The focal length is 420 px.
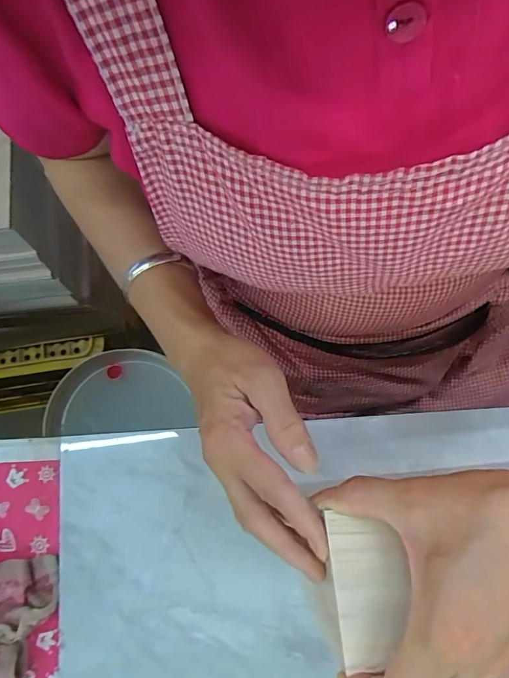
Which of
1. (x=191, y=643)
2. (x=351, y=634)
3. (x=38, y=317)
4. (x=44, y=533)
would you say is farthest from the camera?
(x=38, y=317)

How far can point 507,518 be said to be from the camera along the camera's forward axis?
0.18 meters

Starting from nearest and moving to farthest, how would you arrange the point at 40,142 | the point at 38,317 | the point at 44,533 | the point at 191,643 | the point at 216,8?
the point at 216,8 < the point at 40,142 < the point at 191,643 < the point at 44,533 < the point at 38,317

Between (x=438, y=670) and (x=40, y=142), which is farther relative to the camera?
(x=40, y=142)

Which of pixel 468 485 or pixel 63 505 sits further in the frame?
pixel 63 505

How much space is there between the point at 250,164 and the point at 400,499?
0.17 metres

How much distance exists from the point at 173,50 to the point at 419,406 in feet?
1.47

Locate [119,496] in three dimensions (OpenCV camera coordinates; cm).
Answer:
(-11.5, 13.4, 34.0)

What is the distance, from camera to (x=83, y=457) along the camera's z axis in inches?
13.56

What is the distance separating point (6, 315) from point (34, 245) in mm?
293

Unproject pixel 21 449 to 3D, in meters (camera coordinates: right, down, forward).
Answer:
(-0.210, 0.101, 0.365)

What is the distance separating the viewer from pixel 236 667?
1.015 ft

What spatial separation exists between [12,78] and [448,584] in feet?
1.02

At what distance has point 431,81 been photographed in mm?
167

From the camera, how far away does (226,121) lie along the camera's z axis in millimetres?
179

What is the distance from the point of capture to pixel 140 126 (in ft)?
0.65

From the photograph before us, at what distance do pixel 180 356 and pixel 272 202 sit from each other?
0.460 ft

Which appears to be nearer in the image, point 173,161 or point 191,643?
point 173,161

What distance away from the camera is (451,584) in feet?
0.58

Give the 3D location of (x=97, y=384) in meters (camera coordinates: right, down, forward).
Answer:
(-0.287, 0.086, 0.756)

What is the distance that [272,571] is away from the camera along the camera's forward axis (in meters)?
0.33

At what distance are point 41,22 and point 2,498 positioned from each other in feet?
1.13

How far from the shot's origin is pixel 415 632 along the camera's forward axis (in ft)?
0.58
